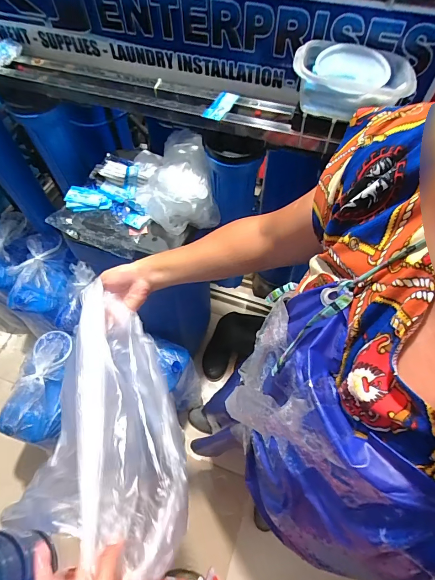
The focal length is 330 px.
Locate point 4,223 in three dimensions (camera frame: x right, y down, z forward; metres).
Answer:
(-0.827, -0.260, 1.291)

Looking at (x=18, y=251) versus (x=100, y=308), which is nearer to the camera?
(x=100, y=308)

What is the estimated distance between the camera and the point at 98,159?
962 millimetres

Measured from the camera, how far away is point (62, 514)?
0.402 meters

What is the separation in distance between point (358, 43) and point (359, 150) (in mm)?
406

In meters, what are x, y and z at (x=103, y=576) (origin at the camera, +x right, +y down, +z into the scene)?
(-0.108, 0.271, 0.314)

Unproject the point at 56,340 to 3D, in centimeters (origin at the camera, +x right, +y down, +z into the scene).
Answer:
(-50.7, 15.9, 104.7)

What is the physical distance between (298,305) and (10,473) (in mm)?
1528

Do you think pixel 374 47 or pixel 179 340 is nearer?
pixel 374 47

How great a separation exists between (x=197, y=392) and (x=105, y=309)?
2.655 feet

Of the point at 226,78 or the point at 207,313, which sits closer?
the point at 226,78

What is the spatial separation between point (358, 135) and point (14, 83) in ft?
2.510

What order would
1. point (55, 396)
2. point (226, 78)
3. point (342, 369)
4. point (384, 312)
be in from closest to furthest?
point (384, 312) < point (342, 369) < point (226, 78) < point (55, 396)

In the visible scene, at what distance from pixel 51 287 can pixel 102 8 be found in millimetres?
879

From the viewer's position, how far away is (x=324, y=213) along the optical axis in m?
0.322

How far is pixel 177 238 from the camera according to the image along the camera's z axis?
2.599 feet

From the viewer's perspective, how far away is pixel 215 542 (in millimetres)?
1128

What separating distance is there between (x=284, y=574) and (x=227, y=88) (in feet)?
4.686

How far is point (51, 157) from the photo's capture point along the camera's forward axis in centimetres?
88.4

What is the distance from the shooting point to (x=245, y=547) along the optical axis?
1136mm

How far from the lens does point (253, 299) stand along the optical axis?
1.526m

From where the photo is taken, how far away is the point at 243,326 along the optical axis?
1481 mm

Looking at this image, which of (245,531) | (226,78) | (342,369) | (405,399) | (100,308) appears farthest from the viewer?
(245,531)
